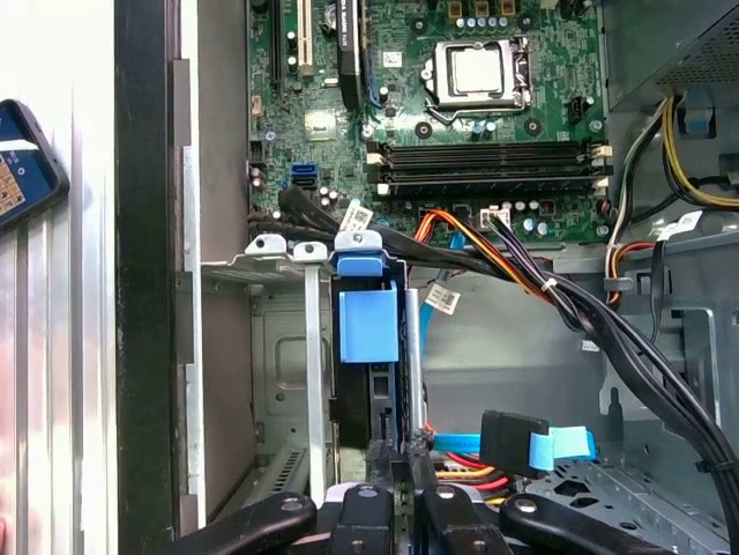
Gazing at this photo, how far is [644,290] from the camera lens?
0.262 metres

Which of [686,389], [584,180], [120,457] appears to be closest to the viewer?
[120,457]

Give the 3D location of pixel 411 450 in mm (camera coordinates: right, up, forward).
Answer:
(15, -59, 161)

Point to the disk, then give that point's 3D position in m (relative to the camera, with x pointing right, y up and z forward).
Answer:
[370,330], at (0.000, -0.017, 0.167)

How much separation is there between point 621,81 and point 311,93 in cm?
21.1

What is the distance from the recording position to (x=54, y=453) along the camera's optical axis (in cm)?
32.3

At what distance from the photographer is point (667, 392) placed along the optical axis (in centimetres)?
19.9

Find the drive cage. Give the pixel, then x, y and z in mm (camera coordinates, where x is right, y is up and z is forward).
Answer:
(283, 348), at (-60, -46, 320)

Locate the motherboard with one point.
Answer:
(462, 116)

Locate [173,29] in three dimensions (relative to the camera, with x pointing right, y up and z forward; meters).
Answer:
(-0.069, 0.089, 0.160)

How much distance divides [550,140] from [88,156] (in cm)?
33.0

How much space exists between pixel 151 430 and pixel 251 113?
23.2 cm

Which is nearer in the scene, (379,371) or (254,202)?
(379,371)

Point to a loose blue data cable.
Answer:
(566, 444)

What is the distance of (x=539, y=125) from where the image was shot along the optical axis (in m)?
0.311

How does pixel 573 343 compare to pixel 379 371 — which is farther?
pixel 573 343

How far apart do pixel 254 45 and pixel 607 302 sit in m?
0.293

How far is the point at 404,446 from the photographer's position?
16.8cm

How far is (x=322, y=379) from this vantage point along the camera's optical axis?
17.0 centimetres

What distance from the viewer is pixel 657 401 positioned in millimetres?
197

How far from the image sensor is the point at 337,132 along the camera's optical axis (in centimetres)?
31.2
